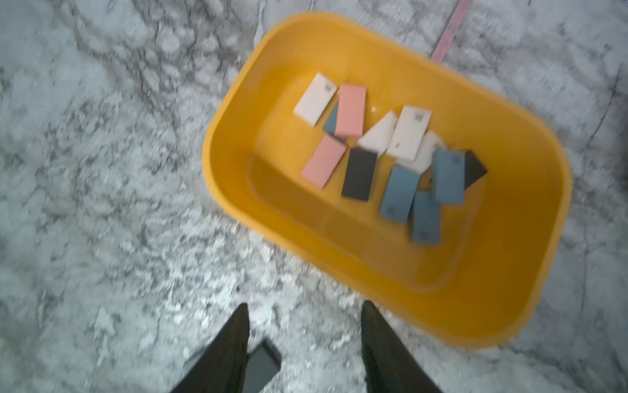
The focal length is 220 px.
Question: Is the blue-grey eraser @ (402, 184) inside 20cm of the manipulator's finger tips? Reply YES or NO.
Answer: YES

Question: How far to the left or right of where the gripper is pointing is the shallow yellow plastic storage box @ (463, 287)? Roughly is fine.
Answer: right 13cm

Question: In the eye-in-hand camera, how far vertically is the white eraser @ (310, 107) from the gripper's approach line? Roughly is fine.
Answer: up 6cm

